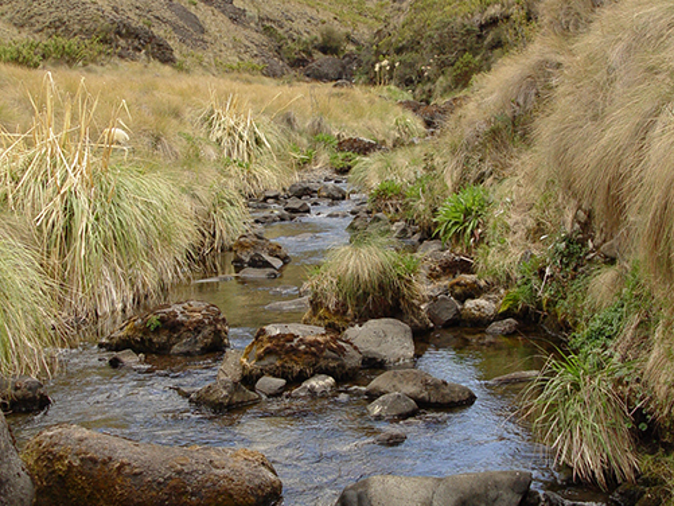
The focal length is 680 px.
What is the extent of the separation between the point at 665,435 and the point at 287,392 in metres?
2.55

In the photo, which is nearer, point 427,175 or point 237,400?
point 237,400

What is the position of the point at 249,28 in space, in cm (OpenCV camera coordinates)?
(-720, -1843, 5610)

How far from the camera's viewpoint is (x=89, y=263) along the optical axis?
6568mm

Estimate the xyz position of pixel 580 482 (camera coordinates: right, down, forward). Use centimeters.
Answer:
(130, 123, 369)

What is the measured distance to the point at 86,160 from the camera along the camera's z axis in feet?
22.7

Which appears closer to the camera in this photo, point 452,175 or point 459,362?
point 459,362

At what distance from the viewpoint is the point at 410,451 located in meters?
4.10

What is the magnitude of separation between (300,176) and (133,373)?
11068 mm

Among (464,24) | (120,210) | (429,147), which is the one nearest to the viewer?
(120,210)

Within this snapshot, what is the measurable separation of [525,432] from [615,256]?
6.44 ft

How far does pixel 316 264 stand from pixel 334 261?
2.09 meters

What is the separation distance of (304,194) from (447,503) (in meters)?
11.2

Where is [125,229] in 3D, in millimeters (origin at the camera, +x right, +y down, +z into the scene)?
(-2151, -240, 6914)

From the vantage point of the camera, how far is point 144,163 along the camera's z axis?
903 centimetres

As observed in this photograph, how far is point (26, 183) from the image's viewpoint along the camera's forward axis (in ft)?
22.3

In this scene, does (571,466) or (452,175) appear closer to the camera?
(571,466)

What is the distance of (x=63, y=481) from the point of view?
3.35 m

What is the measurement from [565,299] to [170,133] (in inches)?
340

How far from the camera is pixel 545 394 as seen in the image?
415cm

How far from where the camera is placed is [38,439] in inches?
139

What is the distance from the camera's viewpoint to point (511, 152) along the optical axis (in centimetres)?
925

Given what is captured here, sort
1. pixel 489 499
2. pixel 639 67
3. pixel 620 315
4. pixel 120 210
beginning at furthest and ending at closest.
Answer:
pixel 120 210 > pixel 639 67 > pixel 620 315 > pixel 489 499
